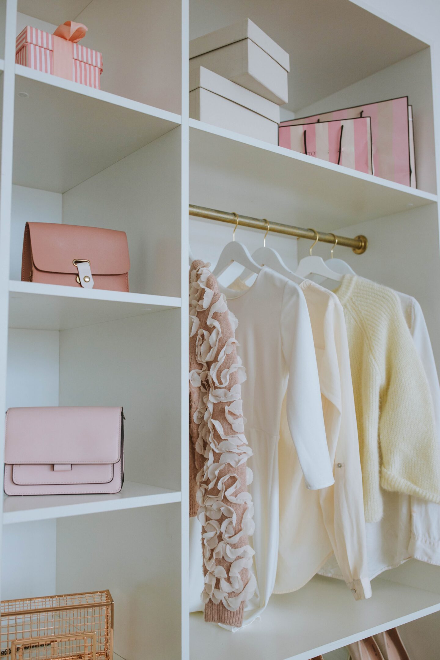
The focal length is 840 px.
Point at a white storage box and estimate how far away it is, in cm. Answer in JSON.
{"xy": [245, 59], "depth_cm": 148.9}
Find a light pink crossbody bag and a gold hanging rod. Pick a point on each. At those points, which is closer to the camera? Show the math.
Light pink crossbody bag: at (64, 450), depth ≈ 129.4 cm
Gold hanging rod: at (279, 228), depth ≈ 177.1 cm
Compare the depths: 129.4 < 177.1
Closer: light pink crossbody bag
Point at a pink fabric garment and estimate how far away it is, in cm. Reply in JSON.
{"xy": [218, 451], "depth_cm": 138.3}
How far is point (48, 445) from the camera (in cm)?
128.8
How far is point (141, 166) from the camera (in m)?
1.446
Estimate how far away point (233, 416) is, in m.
1.395
